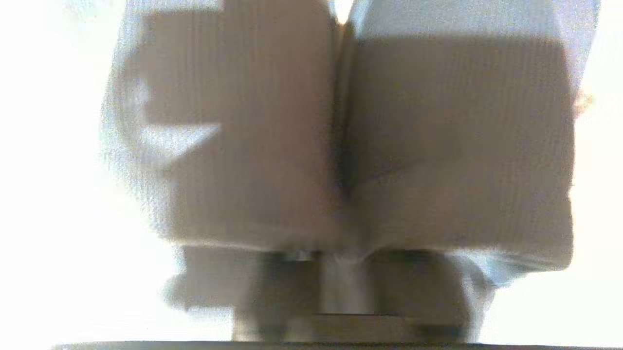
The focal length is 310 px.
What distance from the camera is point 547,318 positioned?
0.534ft

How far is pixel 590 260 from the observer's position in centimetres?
16.1

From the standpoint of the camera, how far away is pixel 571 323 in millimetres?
165

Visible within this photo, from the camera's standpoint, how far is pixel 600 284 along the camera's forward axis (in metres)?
0.163

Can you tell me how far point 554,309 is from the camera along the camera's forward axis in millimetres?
163

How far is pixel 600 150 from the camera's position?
150mm

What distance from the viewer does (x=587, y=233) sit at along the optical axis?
0.520 ft

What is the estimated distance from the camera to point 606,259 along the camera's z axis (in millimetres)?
161
